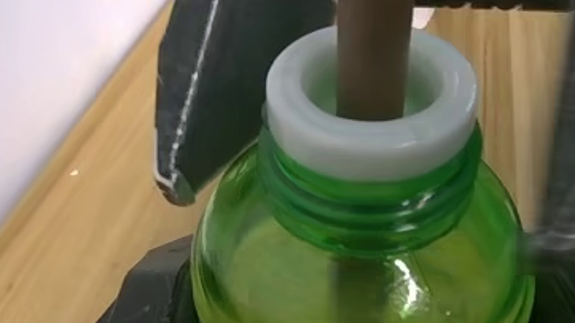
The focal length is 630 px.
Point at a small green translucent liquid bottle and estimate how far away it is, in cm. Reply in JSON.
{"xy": [365, 295], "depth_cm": 6.6}
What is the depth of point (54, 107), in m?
0.430
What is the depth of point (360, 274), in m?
0.065
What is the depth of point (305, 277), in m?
0.067
